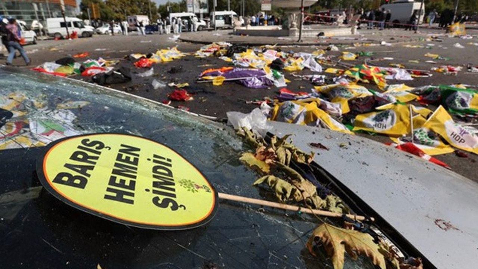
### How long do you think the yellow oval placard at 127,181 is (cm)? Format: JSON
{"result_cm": 42.4}

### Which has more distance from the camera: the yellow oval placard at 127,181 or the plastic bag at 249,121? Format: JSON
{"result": "plastic bag"}

